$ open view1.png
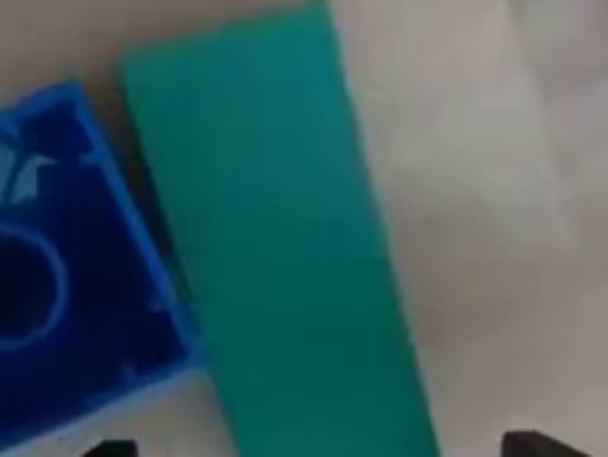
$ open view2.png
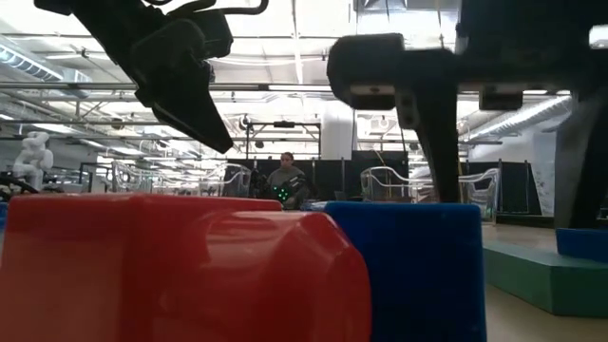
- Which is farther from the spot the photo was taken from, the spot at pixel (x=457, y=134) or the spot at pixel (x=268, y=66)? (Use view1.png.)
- the spot at pixel (x=457, y=134)
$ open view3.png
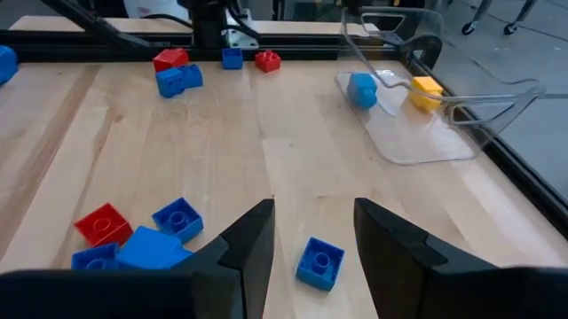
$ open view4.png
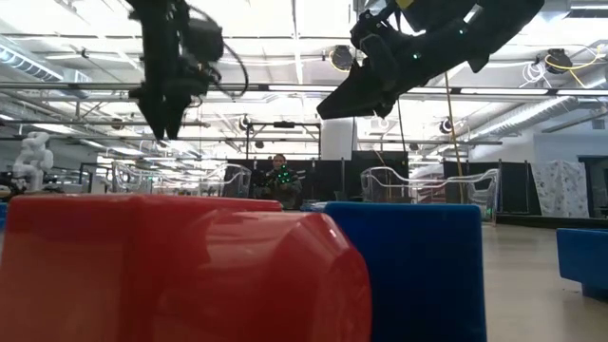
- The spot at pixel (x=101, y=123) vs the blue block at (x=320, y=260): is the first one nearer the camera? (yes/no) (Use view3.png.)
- no
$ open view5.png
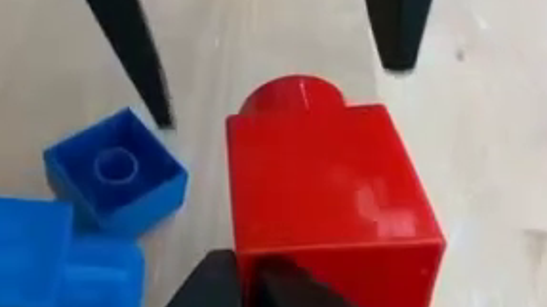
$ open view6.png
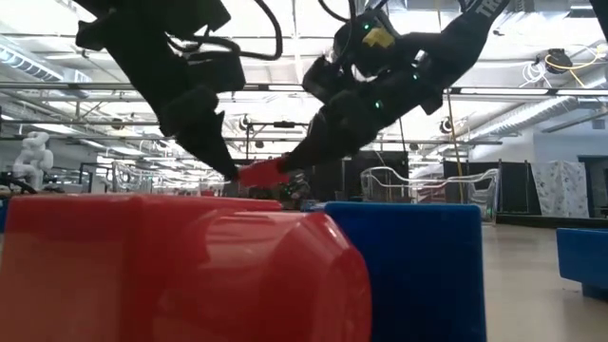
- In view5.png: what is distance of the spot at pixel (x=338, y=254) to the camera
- 10.0 centimetres
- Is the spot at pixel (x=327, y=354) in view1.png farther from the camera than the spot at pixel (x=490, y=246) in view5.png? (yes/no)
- no
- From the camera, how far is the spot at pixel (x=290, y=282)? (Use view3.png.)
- 24.5 centimetres
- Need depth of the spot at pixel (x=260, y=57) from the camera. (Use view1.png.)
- 9.7 centimetres
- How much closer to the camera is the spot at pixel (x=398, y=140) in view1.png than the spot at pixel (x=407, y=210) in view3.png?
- 19.4 centimetres
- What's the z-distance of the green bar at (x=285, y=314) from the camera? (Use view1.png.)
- 10.1 centimetres
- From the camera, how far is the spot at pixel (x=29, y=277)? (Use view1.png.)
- 9.9 centimetres
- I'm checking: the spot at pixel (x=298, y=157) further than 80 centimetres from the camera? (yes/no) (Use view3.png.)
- no
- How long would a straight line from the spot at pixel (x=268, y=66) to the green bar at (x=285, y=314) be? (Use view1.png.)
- 2.7 centimetres
